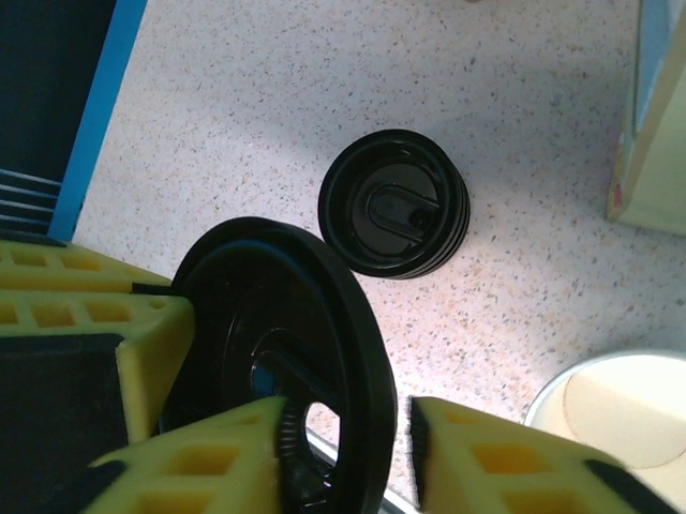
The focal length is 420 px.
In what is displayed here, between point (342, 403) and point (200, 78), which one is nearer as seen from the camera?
point (342, 403)

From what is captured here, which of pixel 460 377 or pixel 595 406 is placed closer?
pixel 595 406

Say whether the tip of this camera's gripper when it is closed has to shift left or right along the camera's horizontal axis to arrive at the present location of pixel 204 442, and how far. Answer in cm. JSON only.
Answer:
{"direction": "left", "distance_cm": 2.5}

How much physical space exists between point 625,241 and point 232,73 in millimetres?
355

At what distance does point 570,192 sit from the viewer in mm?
254

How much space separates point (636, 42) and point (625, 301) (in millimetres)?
152

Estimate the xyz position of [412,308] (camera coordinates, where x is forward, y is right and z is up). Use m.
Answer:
(0.296, 0.048, -0.034)

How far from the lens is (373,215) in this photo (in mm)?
272

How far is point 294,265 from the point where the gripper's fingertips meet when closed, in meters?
0.04

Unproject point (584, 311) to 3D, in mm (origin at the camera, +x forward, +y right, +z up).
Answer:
(246, 142, -29)

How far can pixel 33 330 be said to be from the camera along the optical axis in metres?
0.08

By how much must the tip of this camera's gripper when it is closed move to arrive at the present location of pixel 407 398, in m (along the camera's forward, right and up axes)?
(0.199, 0.043, -0.061)

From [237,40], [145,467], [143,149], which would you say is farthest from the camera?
[143,149]

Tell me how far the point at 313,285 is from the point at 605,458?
0.06 metres

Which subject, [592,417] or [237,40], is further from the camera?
[237,40]

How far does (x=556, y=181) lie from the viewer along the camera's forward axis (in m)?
0.26

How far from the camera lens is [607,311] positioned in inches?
9.47

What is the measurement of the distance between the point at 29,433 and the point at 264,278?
6.4cm

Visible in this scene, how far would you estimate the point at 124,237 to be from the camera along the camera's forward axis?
456 mm

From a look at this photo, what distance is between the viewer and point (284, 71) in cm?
36.8

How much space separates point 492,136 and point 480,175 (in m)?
0.03

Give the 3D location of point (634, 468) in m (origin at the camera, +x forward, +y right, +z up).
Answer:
(0.228, 0.159, -0.114)

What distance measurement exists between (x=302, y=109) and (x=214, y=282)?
0.27m

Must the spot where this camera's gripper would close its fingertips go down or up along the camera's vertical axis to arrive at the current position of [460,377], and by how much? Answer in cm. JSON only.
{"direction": "down", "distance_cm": 4.2}

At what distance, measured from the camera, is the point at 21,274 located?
0.337 ft

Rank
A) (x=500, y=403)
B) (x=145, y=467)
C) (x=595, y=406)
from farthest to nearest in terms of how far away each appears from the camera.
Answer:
(x=500, y=403)
(x=595, y=406)
(x=145, y=467)

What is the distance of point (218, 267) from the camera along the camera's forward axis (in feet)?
0.39
